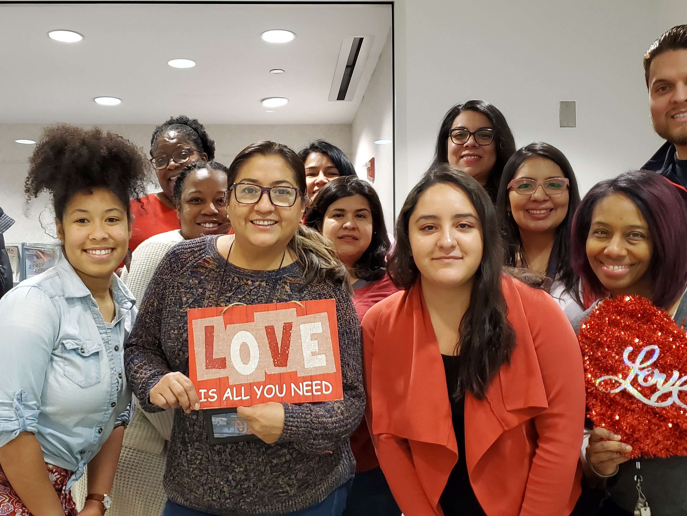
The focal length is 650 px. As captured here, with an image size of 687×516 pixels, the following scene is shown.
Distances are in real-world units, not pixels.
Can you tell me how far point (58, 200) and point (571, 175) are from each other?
1592 millimetres

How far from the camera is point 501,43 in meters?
3.85

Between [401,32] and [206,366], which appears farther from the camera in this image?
[401,32]

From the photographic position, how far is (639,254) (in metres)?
1.68

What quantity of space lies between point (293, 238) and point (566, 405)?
2.44 ft

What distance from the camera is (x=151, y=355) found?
1.50m

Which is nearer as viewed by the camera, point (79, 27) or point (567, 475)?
point (567, 475)

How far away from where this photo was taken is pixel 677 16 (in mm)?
3745

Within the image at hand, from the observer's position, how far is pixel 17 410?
4.28 feet

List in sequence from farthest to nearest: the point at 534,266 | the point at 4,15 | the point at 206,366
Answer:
the point at 4,15 > the point at 534,266 > the point at 206,366

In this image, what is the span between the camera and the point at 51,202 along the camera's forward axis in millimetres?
1534

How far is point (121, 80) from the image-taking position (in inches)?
169

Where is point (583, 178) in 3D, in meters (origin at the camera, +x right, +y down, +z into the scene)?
(1.41, -0.47, 3.94)

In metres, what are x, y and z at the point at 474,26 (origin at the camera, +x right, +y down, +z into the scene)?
(0.76, -1.35, 3.85)

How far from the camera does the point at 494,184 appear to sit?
2.54 metres

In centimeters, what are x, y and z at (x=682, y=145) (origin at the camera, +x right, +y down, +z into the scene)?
(102, -34, 203)

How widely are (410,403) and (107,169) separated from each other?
2.96 feet

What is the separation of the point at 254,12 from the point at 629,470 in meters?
3.21

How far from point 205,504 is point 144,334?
0.41 metres

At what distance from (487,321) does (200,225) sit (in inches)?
44.2

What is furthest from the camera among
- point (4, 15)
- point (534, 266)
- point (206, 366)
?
point (4, 15)

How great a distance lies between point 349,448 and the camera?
1675mm

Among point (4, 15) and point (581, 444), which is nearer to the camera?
point (581, 444)
